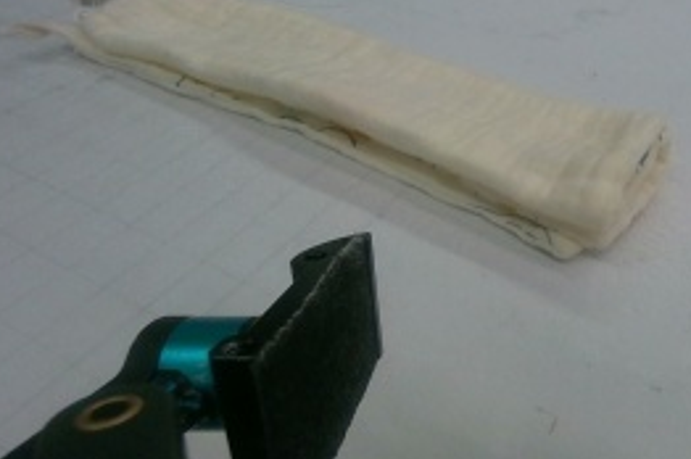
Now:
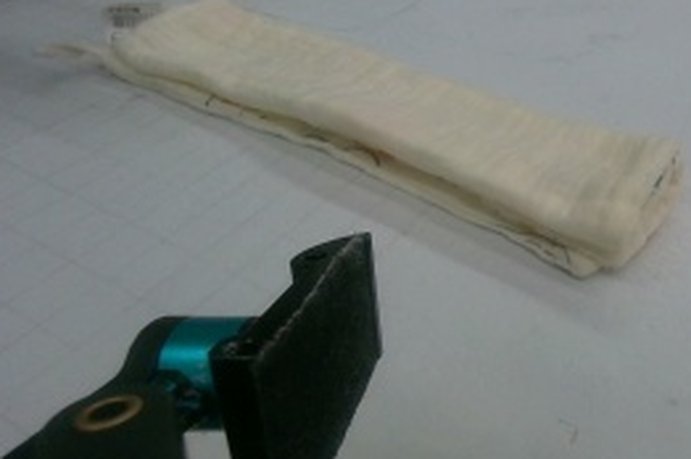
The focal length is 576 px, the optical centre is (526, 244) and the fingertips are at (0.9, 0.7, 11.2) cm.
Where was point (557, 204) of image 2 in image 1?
[537, 183]
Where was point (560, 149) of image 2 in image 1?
[542, 126]
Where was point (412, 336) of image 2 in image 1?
[387, 323]
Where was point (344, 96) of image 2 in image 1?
[319, 74]
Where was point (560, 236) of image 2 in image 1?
[541, 216]
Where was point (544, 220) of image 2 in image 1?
[524, 200]
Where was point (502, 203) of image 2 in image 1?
[481, 183]
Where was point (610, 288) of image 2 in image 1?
[594, 271]
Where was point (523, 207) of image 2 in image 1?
[502, 186]
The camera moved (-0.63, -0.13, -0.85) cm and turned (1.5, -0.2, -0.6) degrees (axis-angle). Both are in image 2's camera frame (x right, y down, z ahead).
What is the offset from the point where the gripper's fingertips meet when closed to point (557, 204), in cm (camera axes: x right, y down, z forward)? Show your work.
Match in image 1: (537, 183)
Lens distortion: small
Corrected for the turn = (537, 183) rotated by (-1.5, 0.2, 0.6) degrees = (540, 198)
Disparity in x = 540 - 557 = -17 px
Pixels from centre = 540 - 526 = 14 px
Depth = (focal length · move right - pixels from centre · move ahead) / disparity = (576 · (-0.63) - 14 · (-0.85)) / (-17) = (-362.88 - (-11.9)) / (-17) = -350.98 / (-17) = 20.6 cm
Right of the camera = (x - centre x) · depth / focal length = (557 - 526) · 20.6 / 576 = 1.1 cm
Down from the camera = (y - centre y) · depth / focal length = (204 - 244) · 20.6 / 576 = -1.4 cm
Offset = (right, down, depth) - fingertips = (1.1, -1.4, 20.6) - (0.9, 0.7, 11.2) = (0.2, -2.1, 9.4) cm
Would closing now pinch that exact spot? no
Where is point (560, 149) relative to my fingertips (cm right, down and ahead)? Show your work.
Match in image 1: (542, 126)
Lens distortion: small
Corrected for the turn = (542, 126) rotated by (-1.5, 0.2, 0.6) degrees = (545, 142)
Disparity in x = 545 - 560 = -15 px
Pixels from centre = 545 - 526 = 19 px
Depth = (focal length · move right - pixels from centre · move ahead) / disparity = (576 · (-0.63) - 19 · (-0.85)) / (-15) = (-362.88 - (-16.15)) / (-15) = -346.73 / (-15) = 23.1 cm
Right of the camera = (x - centre x) · depth / focal length = (560 - 526) · 23.1 / 576 = 1.4 cm
Down from the camera = (y - centre y) · depth / focal length = (149 - 244) · 23.1 / 576 = -3.8 cm
Offset = (right, down, depth) - fingertips = (1.4, -3.8, 23.1) - (0.9, 0.7, 11.2) = (0.5, -4.5, 11.9) cm
Would closing now pinch that exact spot? no
